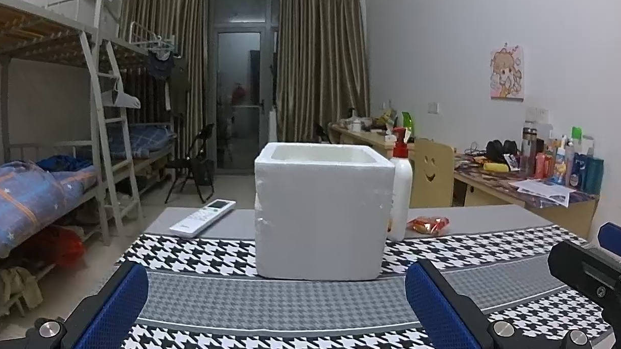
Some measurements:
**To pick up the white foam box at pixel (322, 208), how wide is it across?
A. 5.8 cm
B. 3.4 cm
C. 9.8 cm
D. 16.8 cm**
D

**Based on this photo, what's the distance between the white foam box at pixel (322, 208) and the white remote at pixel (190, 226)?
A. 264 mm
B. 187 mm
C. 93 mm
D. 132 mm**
A

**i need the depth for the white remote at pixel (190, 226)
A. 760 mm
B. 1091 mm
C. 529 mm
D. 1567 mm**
C

